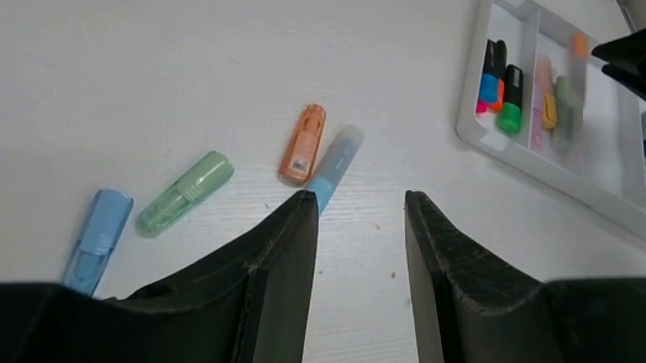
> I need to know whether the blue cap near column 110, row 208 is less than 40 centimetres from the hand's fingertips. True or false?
true
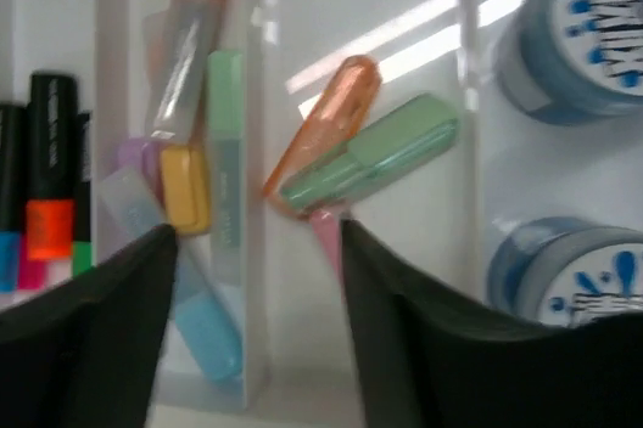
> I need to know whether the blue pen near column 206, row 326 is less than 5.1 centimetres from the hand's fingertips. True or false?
false
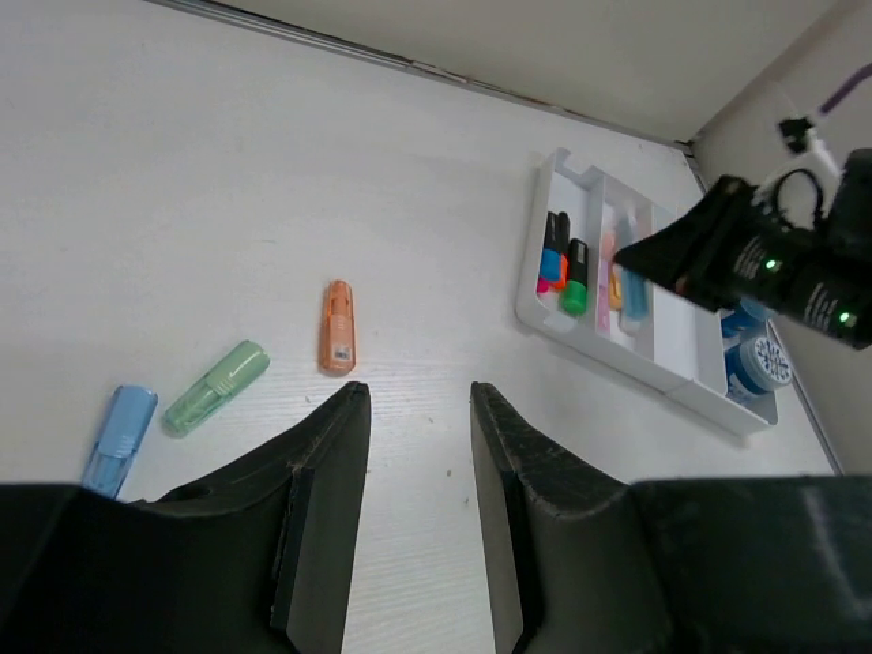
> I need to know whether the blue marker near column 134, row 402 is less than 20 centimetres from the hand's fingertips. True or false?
false
